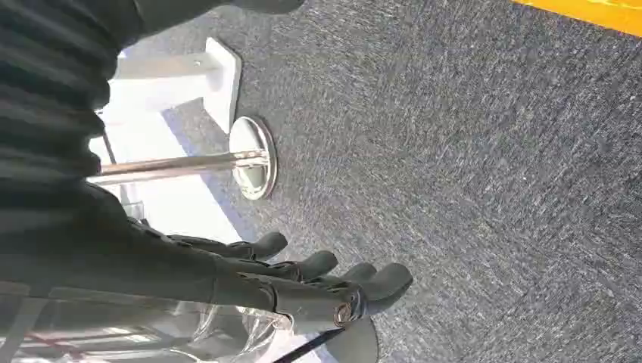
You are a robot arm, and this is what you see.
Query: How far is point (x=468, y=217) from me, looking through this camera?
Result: Depth: 0.660 m.
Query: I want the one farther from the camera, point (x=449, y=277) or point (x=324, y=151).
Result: Point (x=324, y=151) is further away.
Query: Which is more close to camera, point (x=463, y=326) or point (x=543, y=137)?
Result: Pretty sure it's point (x=543, y=137).
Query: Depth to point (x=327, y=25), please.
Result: Depth: 0.874 m.
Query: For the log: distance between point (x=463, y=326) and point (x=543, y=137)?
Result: approx 0.425 m
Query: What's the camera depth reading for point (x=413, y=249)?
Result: Maybe 0.776 m.
